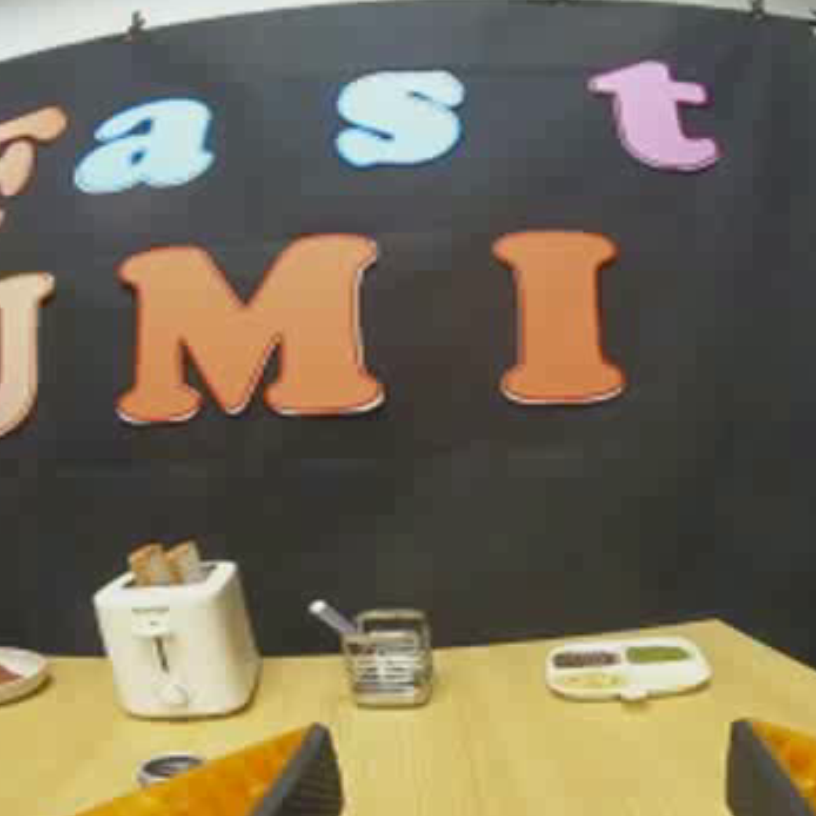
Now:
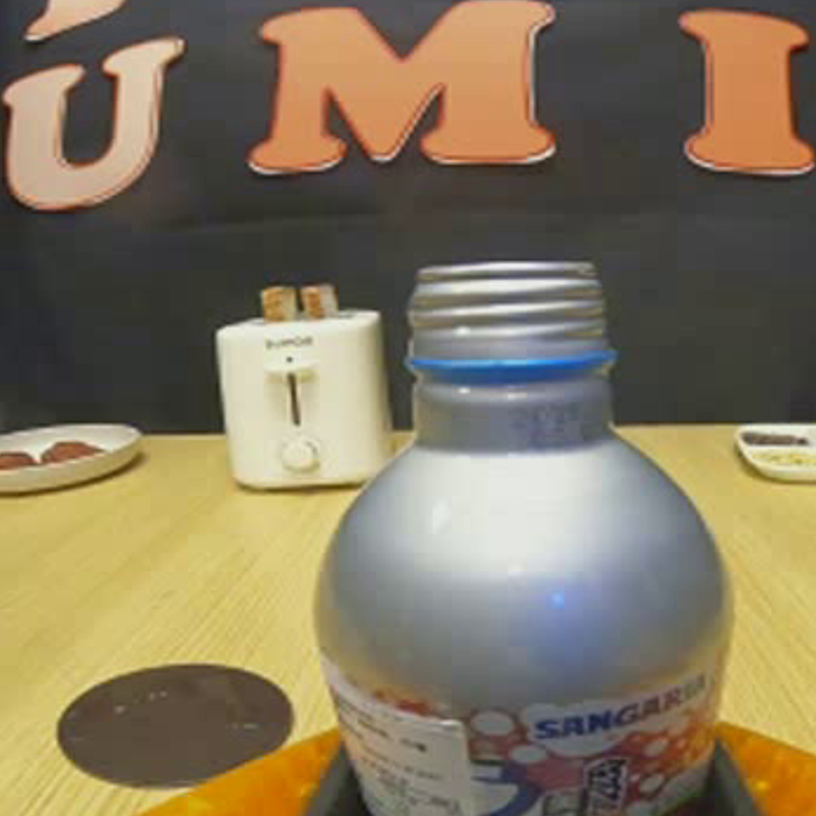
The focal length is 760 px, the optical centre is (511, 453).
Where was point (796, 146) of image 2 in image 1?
[604, 370]
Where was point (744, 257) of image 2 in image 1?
[564, 479]
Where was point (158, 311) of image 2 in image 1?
[49, 540]
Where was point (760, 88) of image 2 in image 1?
[569, 312]
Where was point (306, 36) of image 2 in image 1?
[160, 279]
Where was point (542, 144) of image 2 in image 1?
[371, 392]
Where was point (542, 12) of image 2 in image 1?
[367, 250]
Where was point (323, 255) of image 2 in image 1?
[188, 499]
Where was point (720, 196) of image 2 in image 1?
[536, 427]
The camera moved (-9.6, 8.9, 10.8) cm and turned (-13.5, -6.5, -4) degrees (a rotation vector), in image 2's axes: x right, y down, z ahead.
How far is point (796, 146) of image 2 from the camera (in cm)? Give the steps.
Match in image 1: (604, 370)
Lens distortion: too large to triangulate
Depth ≈ 83.6 cm
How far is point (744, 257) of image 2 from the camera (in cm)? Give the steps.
Match in image 1: (564, 479)
Lens distortion: too large to triangulate
Depth ≈ 87.7 cm
